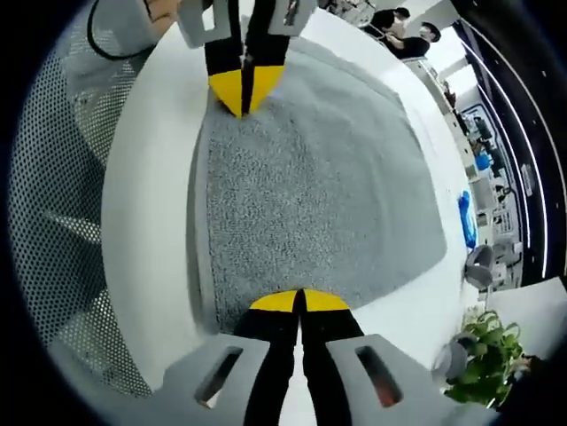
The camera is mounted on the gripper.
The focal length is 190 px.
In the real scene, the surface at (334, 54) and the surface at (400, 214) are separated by 10.4 in, point to point.
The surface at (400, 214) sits 7.7 in from the camera.
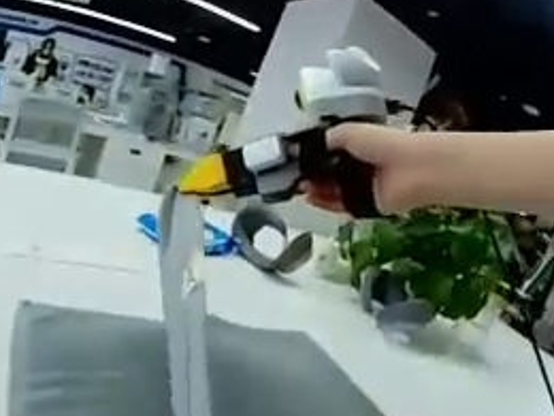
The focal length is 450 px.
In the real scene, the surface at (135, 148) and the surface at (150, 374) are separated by 104.5 in, point to point.
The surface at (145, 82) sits 247.8 in from the camera.
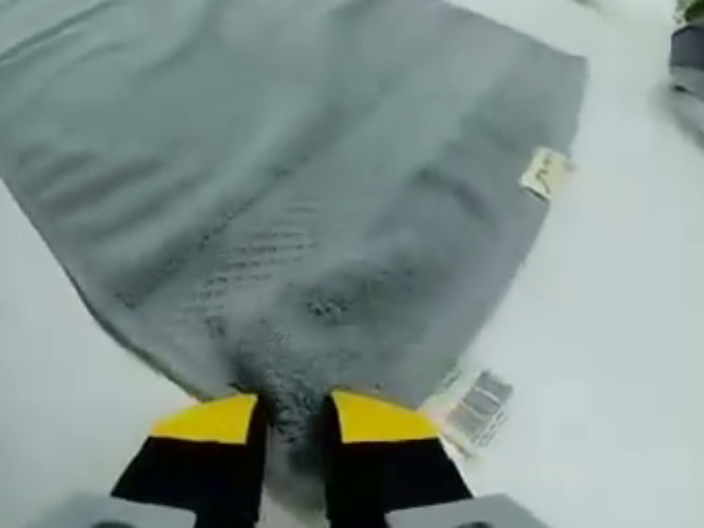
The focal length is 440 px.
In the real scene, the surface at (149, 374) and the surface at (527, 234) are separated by 6.2 in, point to point.
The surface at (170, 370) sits 5.2 in from the camera.
